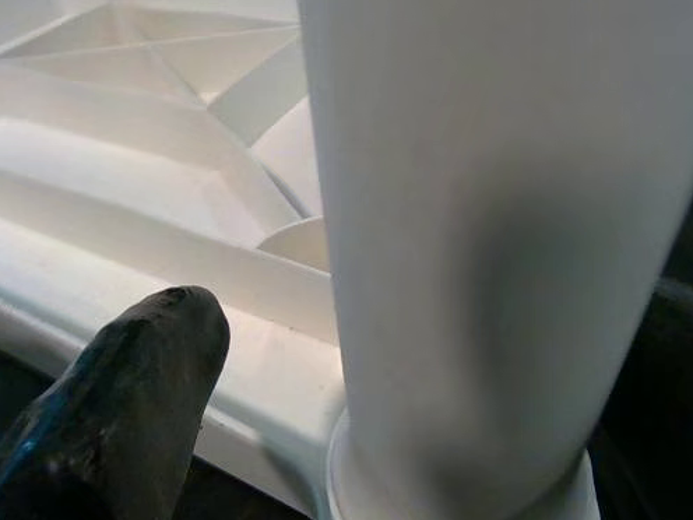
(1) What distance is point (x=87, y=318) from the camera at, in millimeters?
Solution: 155 mm, roughly.
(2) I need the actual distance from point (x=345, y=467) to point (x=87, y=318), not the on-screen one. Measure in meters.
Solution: Close to 0.096 m.
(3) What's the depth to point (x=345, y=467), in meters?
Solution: About 0.093 m.
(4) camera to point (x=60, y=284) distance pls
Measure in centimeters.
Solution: The depth is 16.5 cm.
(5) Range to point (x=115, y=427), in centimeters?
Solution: Maybe 6.3 cm.
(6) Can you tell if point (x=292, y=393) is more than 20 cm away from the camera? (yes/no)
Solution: no
